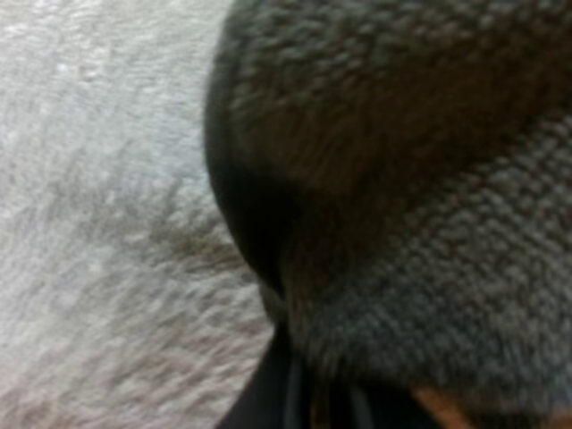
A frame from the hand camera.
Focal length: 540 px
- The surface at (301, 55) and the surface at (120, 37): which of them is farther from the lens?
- The surface at (120, 37), by depth.
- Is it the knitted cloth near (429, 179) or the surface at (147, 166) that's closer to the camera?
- Closer: the knitted cloth near (429, 179)
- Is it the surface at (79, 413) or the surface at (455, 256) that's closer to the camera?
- It's the surface at (455, 256).
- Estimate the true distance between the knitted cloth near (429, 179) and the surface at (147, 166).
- 7.6 cm or so.
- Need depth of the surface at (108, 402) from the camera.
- The depth is 13.9 cm.
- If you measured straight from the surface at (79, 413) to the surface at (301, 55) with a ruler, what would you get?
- About 10.5 cm.
